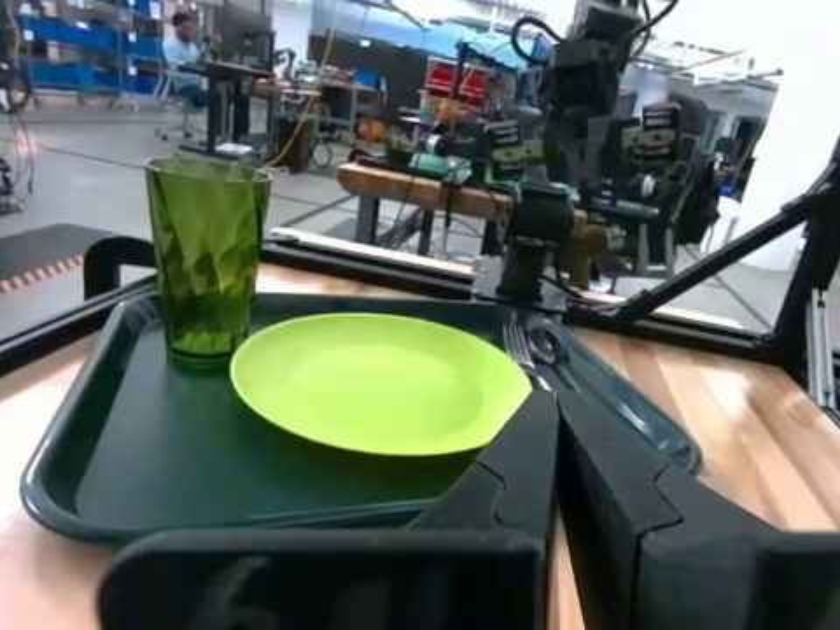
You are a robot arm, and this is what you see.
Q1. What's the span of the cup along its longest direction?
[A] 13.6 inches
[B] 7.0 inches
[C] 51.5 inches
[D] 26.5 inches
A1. B

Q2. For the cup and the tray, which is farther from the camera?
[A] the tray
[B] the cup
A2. B

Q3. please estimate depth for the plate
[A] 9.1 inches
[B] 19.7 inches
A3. B

